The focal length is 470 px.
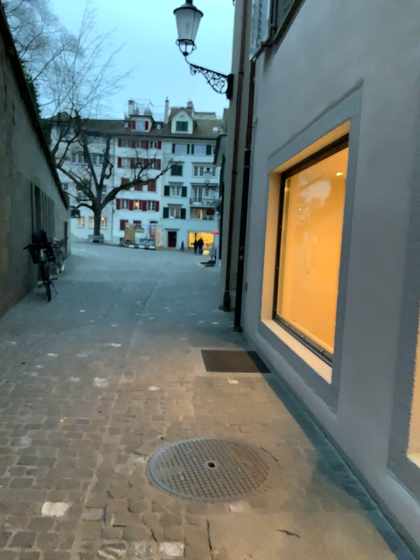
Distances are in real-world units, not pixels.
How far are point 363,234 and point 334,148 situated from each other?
1.14 meters

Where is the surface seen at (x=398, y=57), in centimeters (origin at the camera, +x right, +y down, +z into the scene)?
(90, -103, 223)

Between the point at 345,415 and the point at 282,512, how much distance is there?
2.37ft

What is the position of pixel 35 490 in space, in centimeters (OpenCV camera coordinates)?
(-85, 106, 230)

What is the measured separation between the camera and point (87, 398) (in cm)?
357

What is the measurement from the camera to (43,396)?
353 cm

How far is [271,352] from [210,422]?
1487mm

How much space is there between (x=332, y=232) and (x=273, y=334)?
1298 millimetres

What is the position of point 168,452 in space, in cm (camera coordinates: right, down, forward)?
(-24, 105, 276)

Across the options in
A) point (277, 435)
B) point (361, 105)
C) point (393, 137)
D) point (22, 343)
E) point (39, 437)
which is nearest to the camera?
point (393, 137)

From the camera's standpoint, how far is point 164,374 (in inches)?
170

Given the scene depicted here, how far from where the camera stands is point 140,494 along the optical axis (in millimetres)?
2326

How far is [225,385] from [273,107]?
2925mm

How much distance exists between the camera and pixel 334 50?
10.3 feet

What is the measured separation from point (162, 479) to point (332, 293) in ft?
6.67

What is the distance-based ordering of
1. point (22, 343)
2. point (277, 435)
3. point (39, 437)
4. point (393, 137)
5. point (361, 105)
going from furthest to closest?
point (22, 343) > point (277, 435) > point (39, 437) > point (361, 105) > point (393, 137)

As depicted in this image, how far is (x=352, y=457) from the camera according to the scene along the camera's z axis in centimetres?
259

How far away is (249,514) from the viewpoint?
7.20 feet

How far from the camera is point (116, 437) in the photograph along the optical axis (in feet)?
9.64

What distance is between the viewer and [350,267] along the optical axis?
2725mm

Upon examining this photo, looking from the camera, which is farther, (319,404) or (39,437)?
(319,404)

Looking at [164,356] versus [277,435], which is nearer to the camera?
[277,435]

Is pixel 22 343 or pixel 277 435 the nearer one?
pixel 277 435
